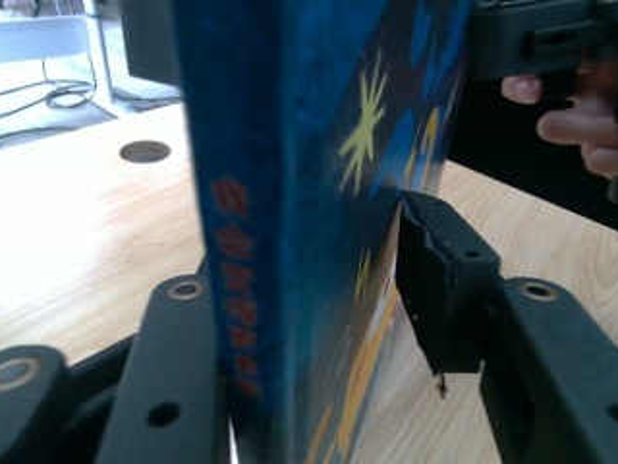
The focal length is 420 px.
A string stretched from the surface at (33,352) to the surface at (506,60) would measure 18.3 cm.
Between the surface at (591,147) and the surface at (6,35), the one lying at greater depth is the surface at (6,35).
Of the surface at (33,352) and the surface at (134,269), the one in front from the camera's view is the surface at (33,352).
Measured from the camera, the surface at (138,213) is 34.5 cm away.
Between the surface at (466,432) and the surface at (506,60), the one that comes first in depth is the surface at (506,60).
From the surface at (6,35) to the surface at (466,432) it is 194.5 cm.
